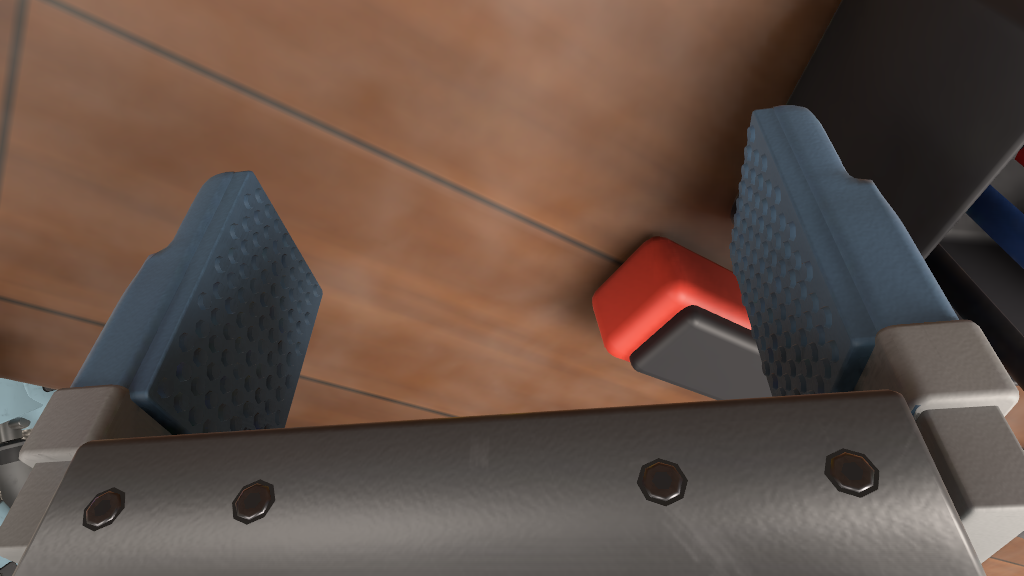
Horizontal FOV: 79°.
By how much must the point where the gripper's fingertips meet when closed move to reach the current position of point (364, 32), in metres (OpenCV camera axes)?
(-0.046, -0.067, 0.069)

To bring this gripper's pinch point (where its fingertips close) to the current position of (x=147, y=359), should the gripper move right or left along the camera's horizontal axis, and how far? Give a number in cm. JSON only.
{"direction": "left", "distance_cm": 5.3}

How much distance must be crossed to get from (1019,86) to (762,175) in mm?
92

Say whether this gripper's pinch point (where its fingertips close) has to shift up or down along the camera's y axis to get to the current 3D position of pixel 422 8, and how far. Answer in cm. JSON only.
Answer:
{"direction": "up", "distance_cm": 7.3}

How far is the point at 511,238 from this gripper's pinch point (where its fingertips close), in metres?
0.14

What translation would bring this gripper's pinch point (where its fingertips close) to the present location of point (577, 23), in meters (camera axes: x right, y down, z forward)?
(0.023, -0.072, 0.075)

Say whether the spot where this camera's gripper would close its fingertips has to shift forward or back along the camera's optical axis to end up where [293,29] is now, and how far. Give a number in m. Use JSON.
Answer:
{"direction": "forward", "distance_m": 0.065}

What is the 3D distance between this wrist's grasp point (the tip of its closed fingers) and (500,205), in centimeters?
12.5

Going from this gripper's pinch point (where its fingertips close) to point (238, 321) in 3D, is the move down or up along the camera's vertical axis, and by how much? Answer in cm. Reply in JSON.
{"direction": "down", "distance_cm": 2.2}

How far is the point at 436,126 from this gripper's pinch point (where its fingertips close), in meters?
0.11

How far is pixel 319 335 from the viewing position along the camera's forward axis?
0.30 m

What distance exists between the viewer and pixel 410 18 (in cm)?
19.8

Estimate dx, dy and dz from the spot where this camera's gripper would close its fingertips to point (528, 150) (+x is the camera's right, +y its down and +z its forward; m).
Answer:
(0.008, -0.037, 0.107)

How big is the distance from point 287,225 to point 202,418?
0.16 metres

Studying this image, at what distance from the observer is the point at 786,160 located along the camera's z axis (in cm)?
10.0

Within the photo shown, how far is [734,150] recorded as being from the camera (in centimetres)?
24.9

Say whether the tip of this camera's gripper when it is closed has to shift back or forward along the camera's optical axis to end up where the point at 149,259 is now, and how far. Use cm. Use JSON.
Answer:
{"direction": "back", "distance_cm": 2.3}

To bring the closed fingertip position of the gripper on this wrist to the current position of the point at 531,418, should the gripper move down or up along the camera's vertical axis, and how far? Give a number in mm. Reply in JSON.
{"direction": "down", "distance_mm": 30}

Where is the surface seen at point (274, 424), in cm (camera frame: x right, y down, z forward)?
(-4.7, 2.7, 12.2)
